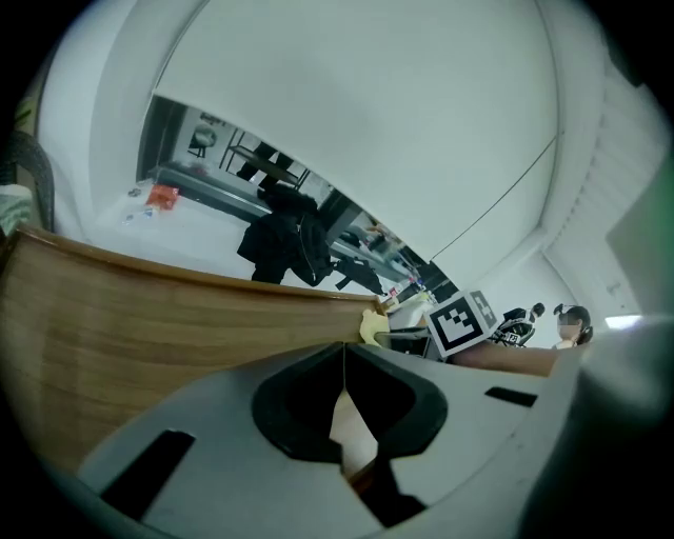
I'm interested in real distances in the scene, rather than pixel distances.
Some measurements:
Question: The spot at pixel <382, 141> from the spot at pixel <236, 167>, distance?
Answer: 1567 millimeters

Question: The spot at pixel <332, 307> from the spot at pixel <299, 124>, distance?
Answer: 544 millimeters

Question: The spot at pixel <270, 318> from the spot at pixel <207, 305>, distance?
Answer: 76 millimeters

